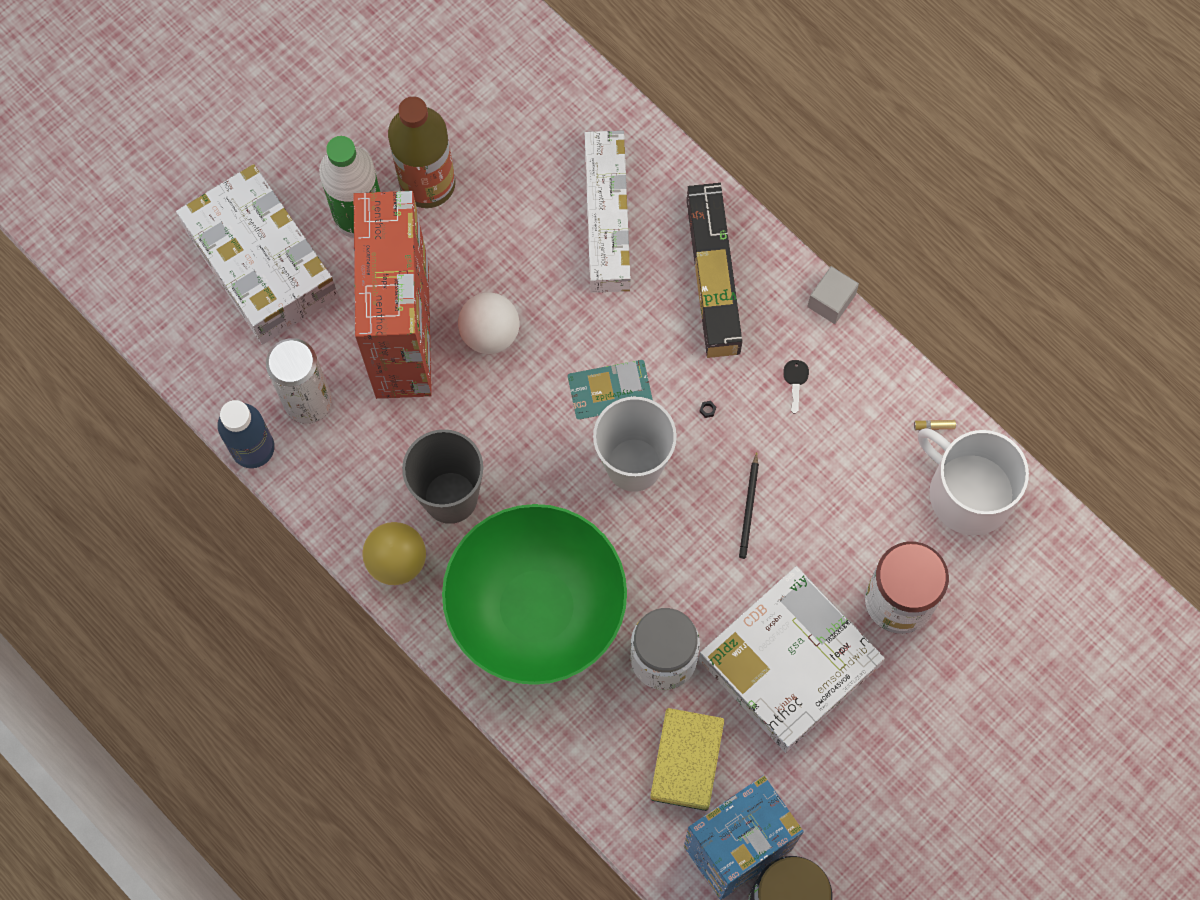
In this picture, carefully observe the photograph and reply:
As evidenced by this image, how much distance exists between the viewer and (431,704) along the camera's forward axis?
306.9 centimetres

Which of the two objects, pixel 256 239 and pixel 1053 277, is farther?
pixel 1053 277

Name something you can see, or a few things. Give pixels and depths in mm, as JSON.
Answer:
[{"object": "cup", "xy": [634, 442], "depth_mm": 2376}, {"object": "key", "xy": [795, 379], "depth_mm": 2396}]

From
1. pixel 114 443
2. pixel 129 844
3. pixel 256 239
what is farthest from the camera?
pixel 114 443

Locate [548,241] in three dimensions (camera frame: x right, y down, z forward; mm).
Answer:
(-57, -233, 2449)

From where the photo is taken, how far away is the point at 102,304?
7.978 feet

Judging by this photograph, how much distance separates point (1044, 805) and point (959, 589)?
241 millimetres

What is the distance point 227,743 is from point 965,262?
4.194 ft

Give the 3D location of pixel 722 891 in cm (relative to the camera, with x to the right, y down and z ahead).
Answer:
(12.1, 43.5, 216.5)

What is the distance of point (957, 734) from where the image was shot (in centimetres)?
228.5

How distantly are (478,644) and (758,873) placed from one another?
1.218ft

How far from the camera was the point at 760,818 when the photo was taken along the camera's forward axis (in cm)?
210.1

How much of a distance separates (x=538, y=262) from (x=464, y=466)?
260 millimetres

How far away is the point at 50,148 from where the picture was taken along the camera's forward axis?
8.160ft

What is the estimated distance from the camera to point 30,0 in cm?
254.2

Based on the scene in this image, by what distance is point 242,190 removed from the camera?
2403 millimetres

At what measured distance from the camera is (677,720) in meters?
2.27

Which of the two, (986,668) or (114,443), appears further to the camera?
(114,443)
